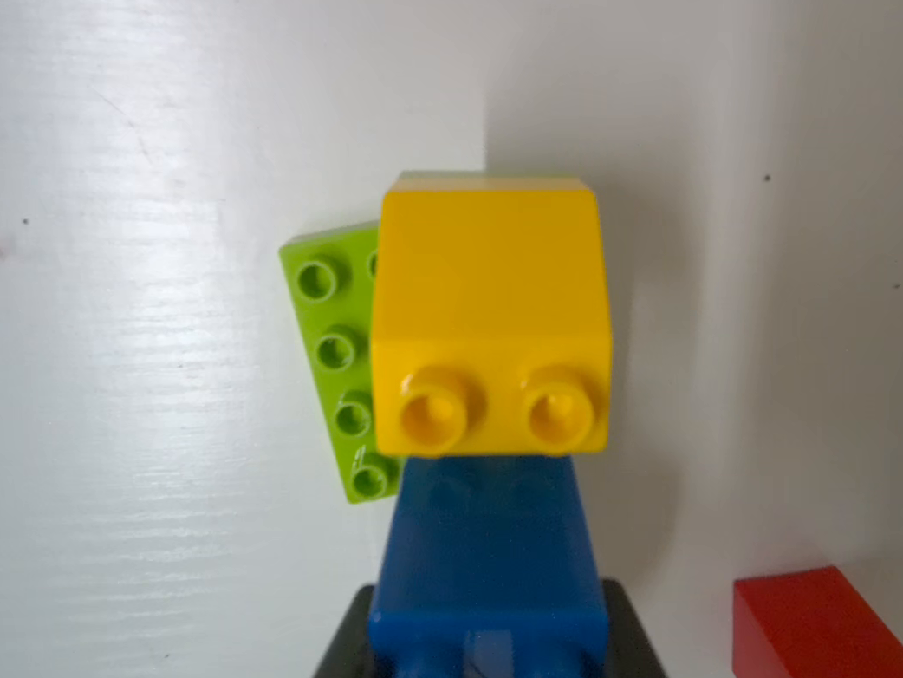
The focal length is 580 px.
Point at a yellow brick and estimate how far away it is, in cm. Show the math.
Pixel: (491, 314)
Endpoints: (372, 316), (611, 316)
Size in pixels = 611 - 372 = 239 px
True size: about 3.5 cm
Depth = focal length * true size / size in pixels = 580 * 3.5 / 239 = 8.5 cm
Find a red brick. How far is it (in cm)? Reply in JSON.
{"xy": [825, 675], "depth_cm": 14.4}
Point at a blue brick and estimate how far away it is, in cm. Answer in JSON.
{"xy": [486, 556], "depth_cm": 8.3}
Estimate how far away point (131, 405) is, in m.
0.14
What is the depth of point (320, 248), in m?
0.13
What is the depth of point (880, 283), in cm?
15.0
